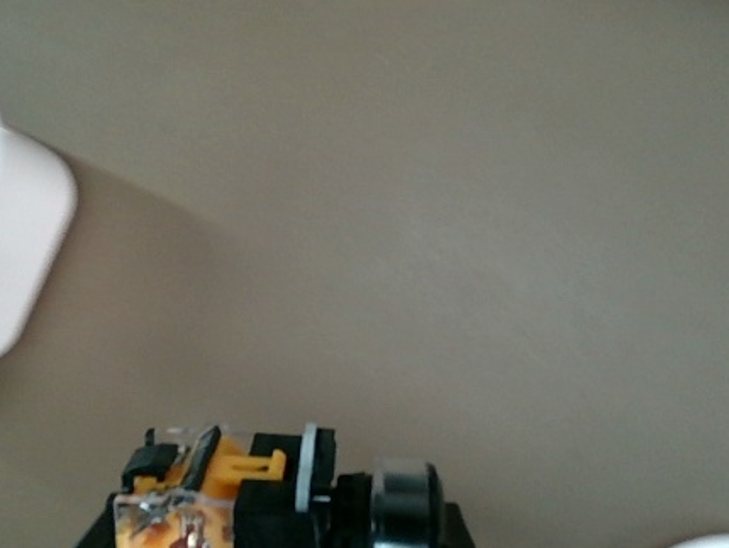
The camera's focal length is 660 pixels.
* **the surface at x=609, y=370 depth (from camera):** 47.7 centimetres
* **depth reading for the surface at x=614, y=336:** 47.9 centimetres
* **depth to the surface at x=39, y=141:** 57.0 centimetres
